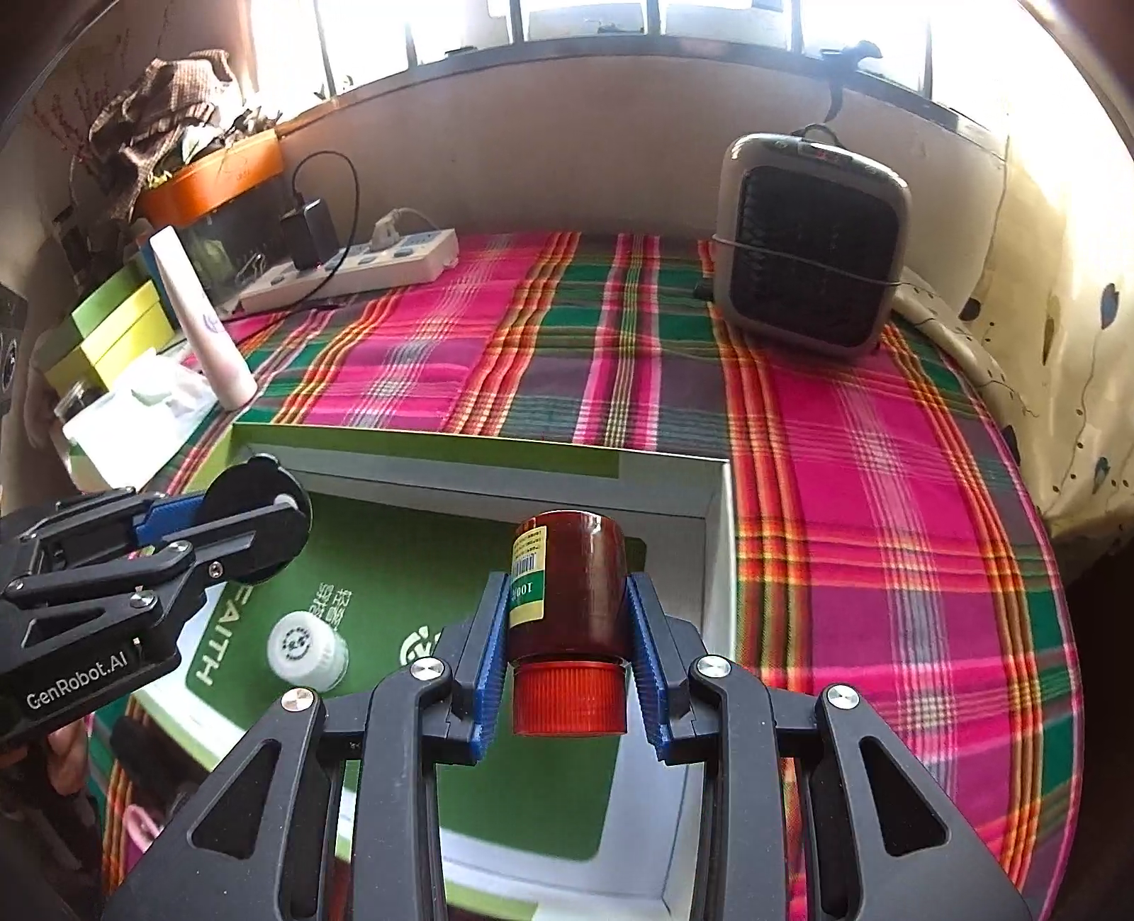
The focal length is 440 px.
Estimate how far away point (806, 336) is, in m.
0.229
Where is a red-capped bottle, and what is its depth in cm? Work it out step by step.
Position in the image: (568, 625)
Edge pixels: (509, 623), (628, 623)
Size in pixels = 628 - 509 = 119 px
Physical size ≈ 2.8 cm
Depth = focal length · physical size / size in pixels = 440 · 2.8 / 119 = 10.4 cm
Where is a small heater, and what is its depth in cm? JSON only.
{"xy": [813, 222], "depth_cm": 18.1}
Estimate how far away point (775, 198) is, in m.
0.184
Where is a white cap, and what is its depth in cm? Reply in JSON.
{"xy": [305, 647], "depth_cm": 12.3}
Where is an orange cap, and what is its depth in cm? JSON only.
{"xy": [557, 698], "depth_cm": 8.8}
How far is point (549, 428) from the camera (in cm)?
21.2
